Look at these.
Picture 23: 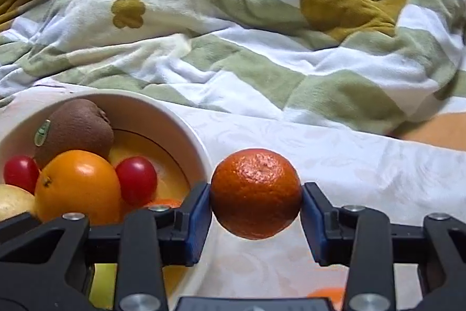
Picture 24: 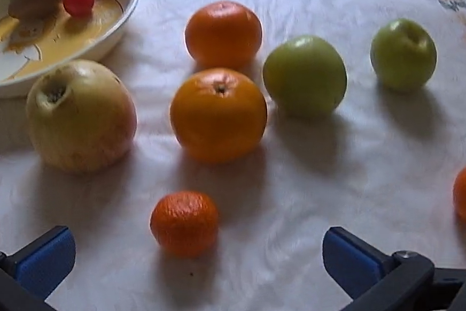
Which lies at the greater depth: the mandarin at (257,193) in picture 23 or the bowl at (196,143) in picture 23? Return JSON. {"answer": "bowl"}
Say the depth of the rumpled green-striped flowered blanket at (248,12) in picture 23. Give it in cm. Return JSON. {"answer_cm": 61.6}
